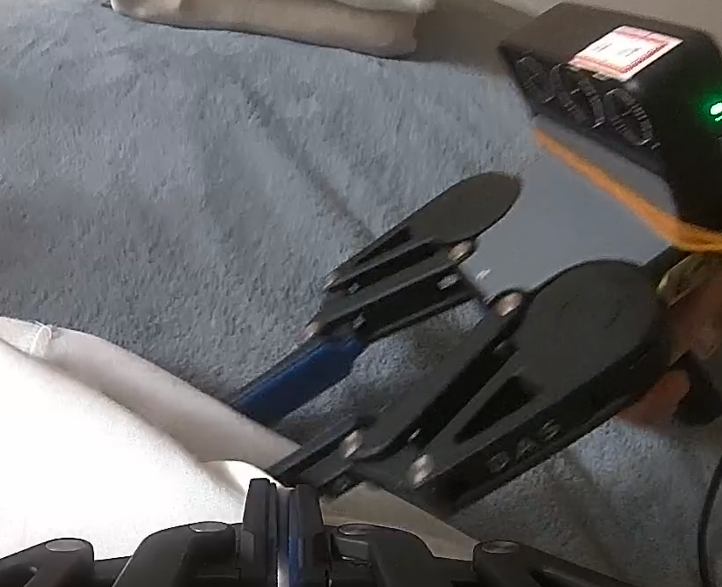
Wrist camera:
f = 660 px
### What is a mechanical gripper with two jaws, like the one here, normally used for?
It is normally used for grasping and moving objects.

### Tell which is farther away: the spot at pixel [75, 483] or the spot at pixel [139, 575].
spot at pixel [75, 483]

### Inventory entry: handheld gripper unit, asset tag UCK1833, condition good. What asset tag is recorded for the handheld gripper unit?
The recorded asset tag is UCK1833.

### Are the camera and the point located at [124, 143] separated by more than 10 cm?
yes

### Is the separation between the spot at pixel [365, 385] and the camera under 50 cm?
yes

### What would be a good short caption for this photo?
Black gripper reaching toward white fabric

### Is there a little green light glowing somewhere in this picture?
Yes, a green light is glowing on the black device at the upper right.

